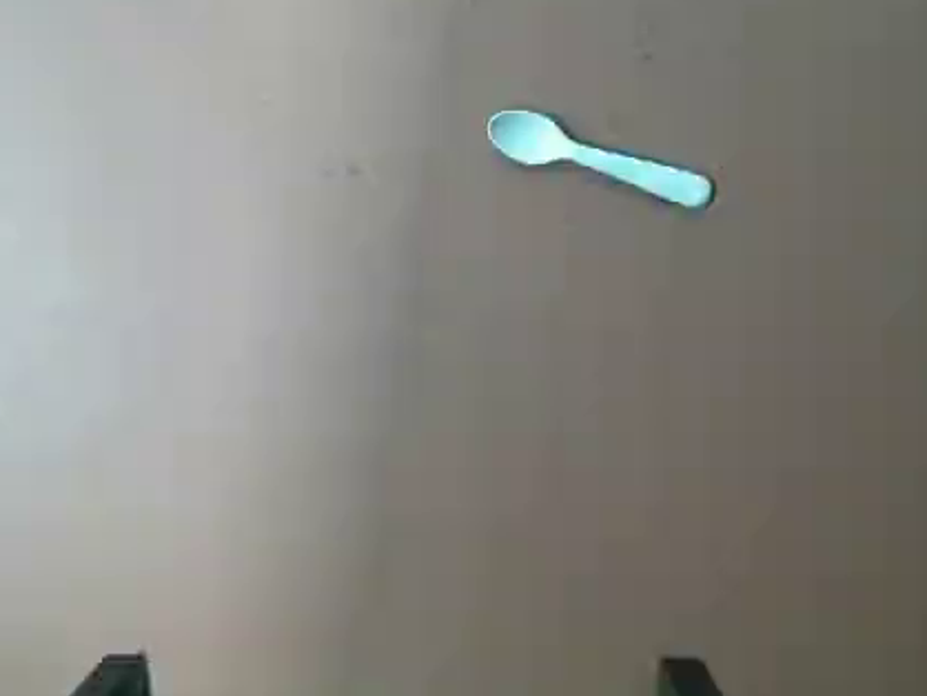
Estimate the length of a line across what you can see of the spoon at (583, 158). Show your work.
Real size ≈ 15.8 cm
Opposite edges: (489, 122), (704, 205)
Apparent size = √((704 - 489)² + (205 - 122)²) = 230 px
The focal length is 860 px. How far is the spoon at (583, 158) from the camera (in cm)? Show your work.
Depth = focal length · real size / apparent size = 860 · 15.8 / 230 = 59.1 cm
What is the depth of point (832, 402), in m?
0.617
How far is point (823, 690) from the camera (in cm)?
66.9
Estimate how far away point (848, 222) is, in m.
0.589
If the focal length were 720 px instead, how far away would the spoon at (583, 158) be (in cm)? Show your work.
Depth = focal length · real size / apparent size = 720 · 15.8 / 230 = 49.5 cm
